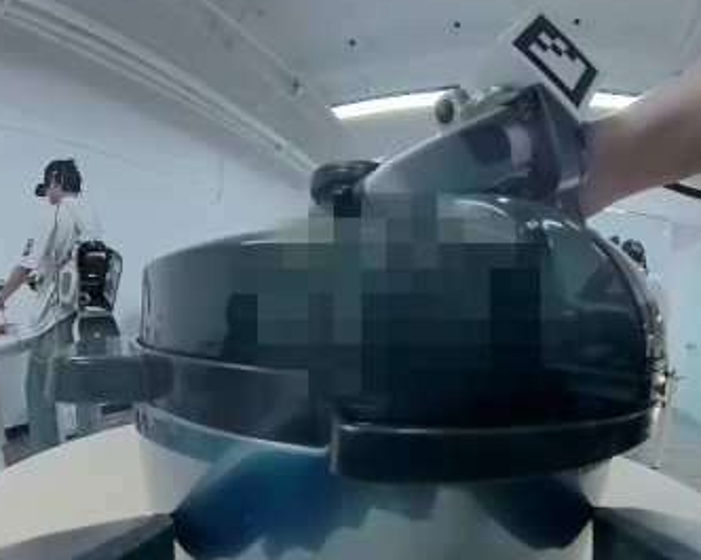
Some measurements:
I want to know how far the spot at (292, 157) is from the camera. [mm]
Approximately 3924mm.

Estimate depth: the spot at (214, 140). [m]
Approximately 3.498m.

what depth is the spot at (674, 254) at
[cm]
Approximately 255.9cm.

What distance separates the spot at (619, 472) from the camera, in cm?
Approximately 33.6cm.

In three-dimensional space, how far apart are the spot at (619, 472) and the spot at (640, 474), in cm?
Approximately 3.8cm.

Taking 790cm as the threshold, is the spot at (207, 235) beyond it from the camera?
No.

